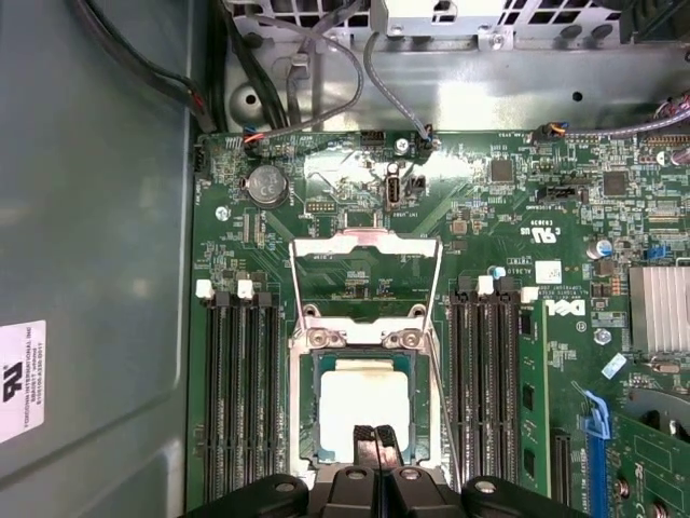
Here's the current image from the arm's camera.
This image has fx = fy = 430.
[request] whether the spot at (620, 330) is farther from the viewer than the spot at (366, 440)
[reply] Yes.
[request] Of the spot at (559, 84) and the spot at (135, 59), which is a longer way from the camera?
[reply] The spot at (559, 84).
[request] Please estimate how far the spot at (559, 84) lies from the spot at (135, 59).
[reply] 21.6cm.
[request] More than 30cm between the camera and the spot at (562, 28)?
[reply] No.
